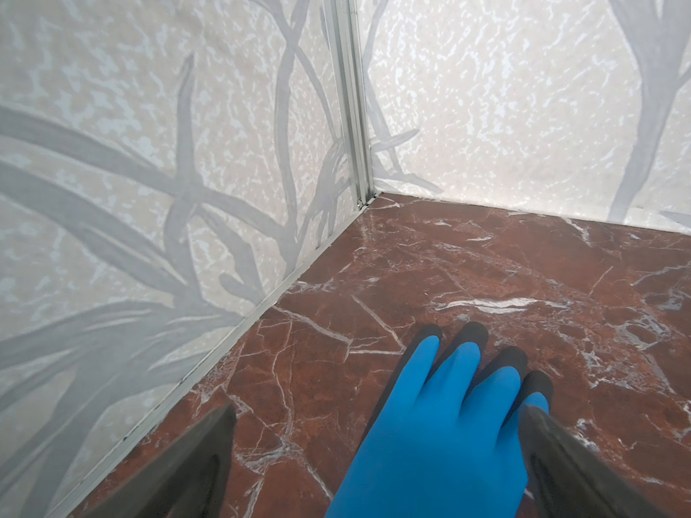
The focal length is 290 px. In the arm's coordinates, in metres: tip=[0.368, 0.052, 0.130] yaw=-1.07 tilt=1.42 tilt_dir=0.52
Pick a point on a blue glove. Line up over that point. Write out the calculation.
Blue glove: pixel (436, 426)
Spot straight below the gripper: below the image
Offset right in the image ≈ 0.032 m
Offset up in the image ≈ 0.043 m
Image right, in the arm's axes = (cos(yaw), sin(yaw)) = (cos(-1.07), sin(-1.07)) = (0.480, -0.877)
Image up, in the arm's axes = (-sin(yaw), cos(yaw)) = (0.877, 0.480)
Move = offset right × image right + offset up × image up = 0.032 × (0.480, -0.877) + 0.043 × (0.877, 0.480) = (0.053, -0.007) m
New position = tip + move = (0.368, 0.052) + (0.053, -0.007) = (0.421, 0.045) m
Distance to move = √(0.053² + (-0.007)²) = 0.053 m
Lined up already (within 0.02 m)? 0.053 ≥ 0.02, so no
